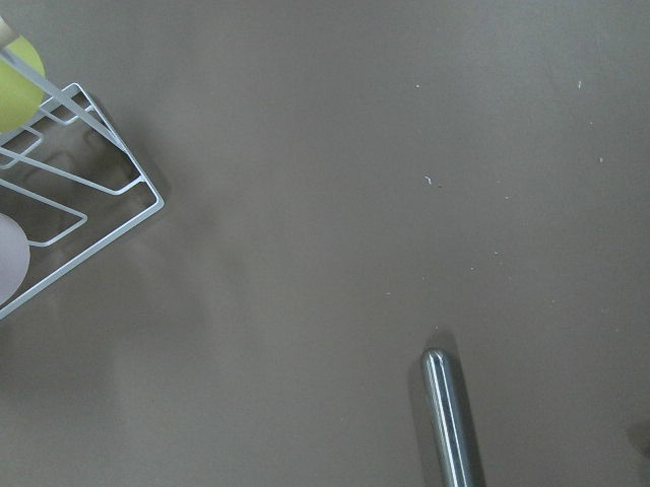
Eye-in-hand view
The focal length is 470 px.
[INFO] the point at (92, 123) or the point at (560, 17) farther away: the point at (560, 17)
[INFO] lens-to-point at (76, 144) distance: 41 cm
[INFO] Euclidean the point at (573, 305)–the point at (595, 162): 13 cm
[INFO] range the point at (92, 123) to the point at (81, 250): 11 cm
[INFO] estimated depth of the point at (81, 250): 40 cm
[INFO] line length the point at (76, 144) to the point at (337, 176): 23 cm
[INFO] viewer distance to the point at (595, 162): 42 cm
